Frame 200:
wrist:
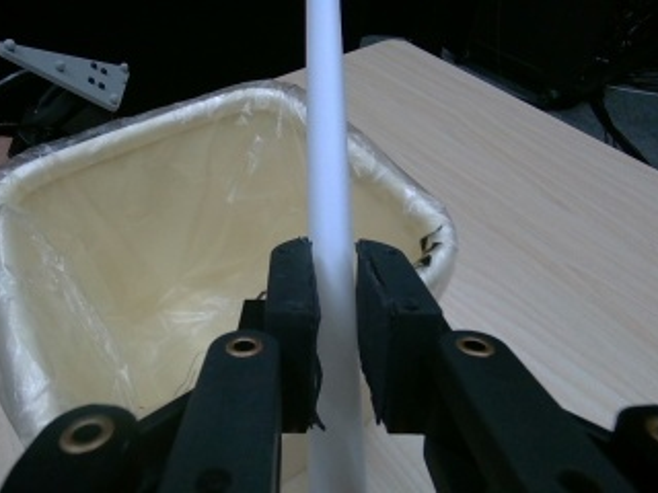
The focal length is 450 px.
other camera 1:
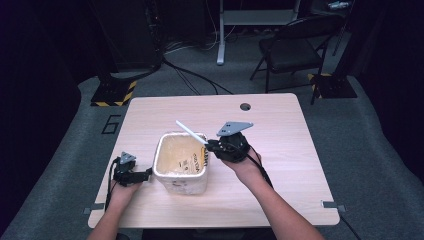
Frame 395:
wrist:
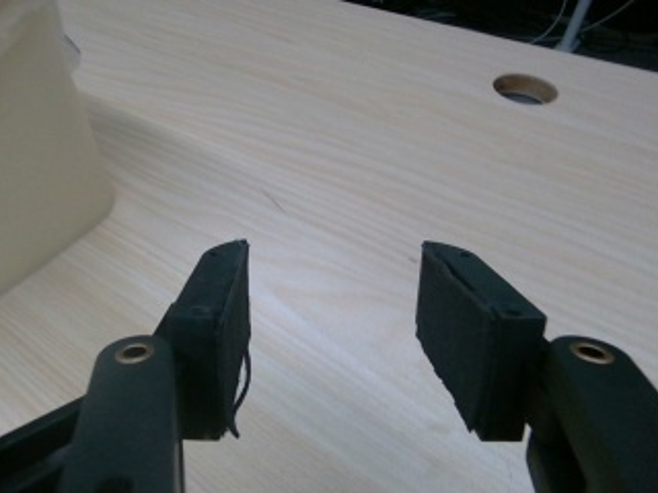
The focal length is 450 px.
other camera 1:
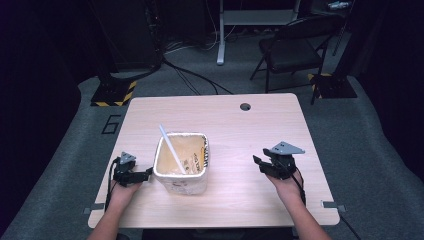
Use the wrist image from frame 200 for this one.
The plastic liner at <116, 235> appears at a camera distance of 0.244 m.
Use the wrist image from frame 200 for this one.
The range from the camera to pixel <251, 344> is 0.071 m.
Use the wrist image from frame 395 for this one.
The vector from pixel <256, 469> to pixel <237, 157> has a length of 0.200 m.
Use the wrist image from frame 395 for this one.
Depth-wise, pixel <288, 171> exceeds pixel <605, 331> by 0.072 m.
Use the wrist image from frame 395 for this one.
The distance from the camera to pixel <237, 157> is 0.302 m.
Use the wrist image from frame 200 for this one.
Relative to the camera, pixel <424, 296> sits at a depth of 0.081 m.
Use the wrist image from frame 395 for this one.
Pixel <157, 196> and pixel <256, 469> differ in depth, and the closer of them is pixel <256, 469>.
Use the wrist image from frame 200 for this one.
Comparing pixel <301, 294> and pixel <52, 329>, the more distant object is pixel <52, 329>.
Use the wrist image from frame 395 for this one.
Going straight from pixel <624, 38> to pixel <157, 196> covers 2.146 m.
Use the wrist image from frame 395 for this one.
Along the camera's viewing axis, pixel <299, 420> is 0.187 m out.
